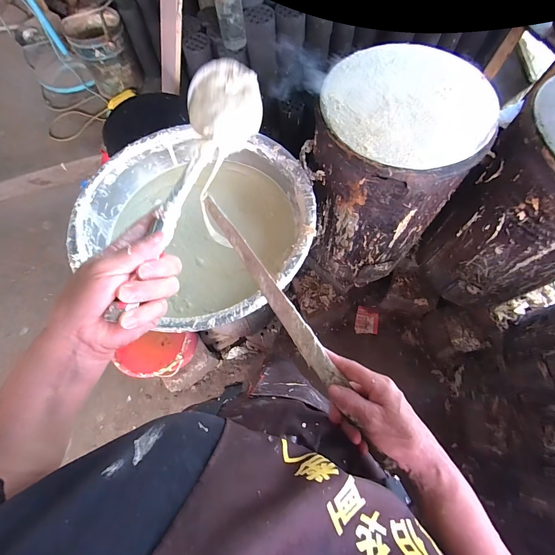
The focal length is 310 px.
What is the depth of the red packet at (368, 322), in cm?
140.6
